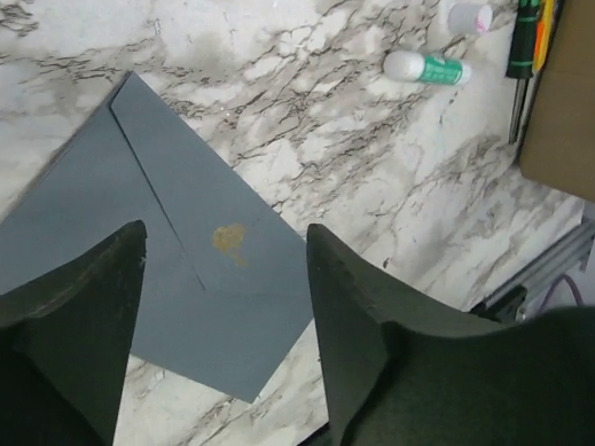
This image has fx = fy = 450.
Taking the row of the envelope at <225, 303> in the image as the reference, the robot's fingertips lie above it.
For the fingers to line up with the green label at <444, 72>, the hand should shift 5.5 inches to the right.
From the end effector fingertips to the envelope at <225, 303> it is 5.3 inches.
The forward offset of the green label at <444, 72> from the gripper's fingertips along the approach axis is 6.4 inches.
